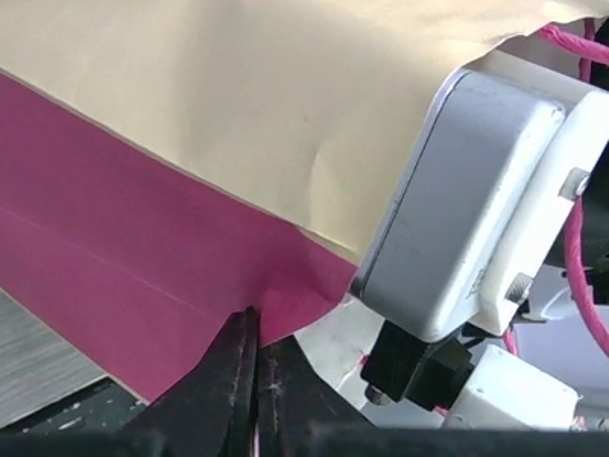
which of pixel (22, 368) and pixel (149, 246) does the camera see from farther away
pixel (22, 368)
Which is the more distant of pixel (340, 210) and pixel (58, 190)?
pixel (58, 190)
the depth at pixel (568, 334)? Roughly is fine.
86 cm
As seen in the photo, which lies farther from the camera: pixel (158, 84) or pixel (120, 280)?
pixel (120, 280)
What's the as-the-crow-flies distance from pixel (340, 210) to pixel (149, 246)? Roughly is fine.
5 cm
